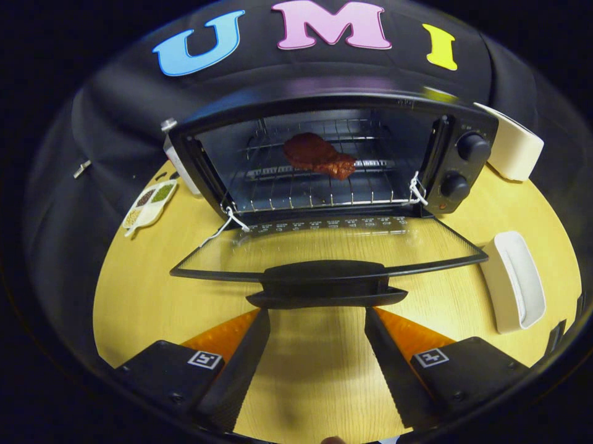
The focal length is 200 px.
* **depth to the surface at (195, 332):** 186 millimeters
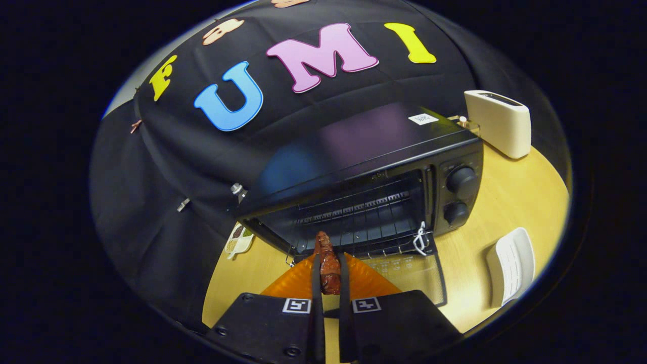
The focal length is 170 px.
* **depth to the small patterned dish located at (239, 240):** 450 millimeters
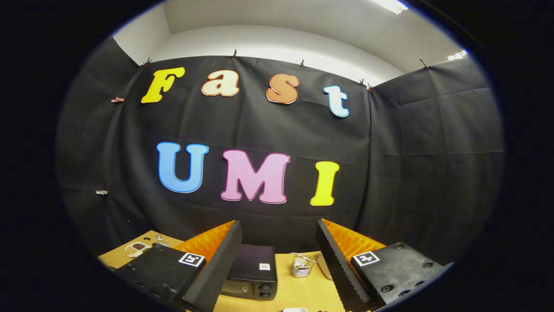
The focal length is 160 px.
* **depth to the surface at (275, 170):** 809 millimeters
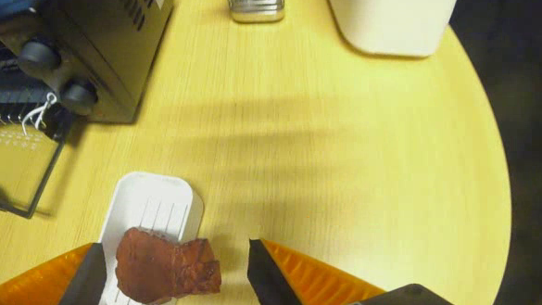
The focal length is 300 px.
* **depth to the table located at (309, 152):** 290 millimeters
